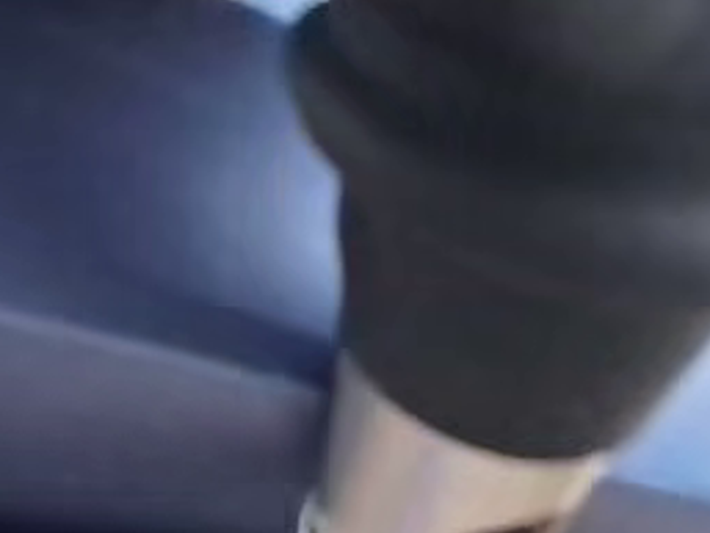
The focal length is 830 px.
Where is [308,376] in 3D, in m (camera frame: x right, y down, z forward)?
(-0.005, 0.011, 0.080)

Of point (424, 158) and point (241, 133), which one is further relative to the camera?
point (241, 133)

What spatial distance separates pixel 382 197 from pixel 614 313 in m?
0.02

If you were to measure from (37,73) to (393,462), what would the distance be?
5.1 centimetres

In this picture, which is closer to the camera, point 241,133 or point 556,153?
point 556,153

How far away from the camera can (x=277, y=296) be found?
0.279 ft

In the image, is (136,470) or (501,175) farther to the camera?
(136,470)

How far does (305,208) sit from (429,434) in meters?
0.03

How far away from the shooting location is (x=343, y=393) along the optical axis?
0.261 feet

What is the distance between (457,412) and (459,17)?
3.6 cm

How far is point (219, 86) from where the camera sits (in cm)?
9.1

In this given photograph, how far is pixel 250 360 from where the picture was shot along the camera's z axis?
0.246ft

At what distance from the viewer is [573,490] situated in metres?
0.08

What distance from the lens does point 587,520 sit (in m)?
0.11

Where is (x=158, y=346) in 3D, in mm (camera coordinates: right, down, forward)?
(-18, 7, 73)

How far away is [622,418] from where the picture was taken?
76 mm

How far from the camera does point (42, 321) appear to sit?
71mm

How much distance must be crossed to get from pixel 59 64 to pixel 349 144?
3.6cm

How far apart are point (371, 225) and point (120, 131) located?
0.03 metres

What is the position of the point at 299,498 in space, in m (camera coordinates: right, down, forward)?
(-0.007, 0.027, 0.097)

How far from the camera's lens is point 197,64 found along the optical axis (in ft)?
0.29
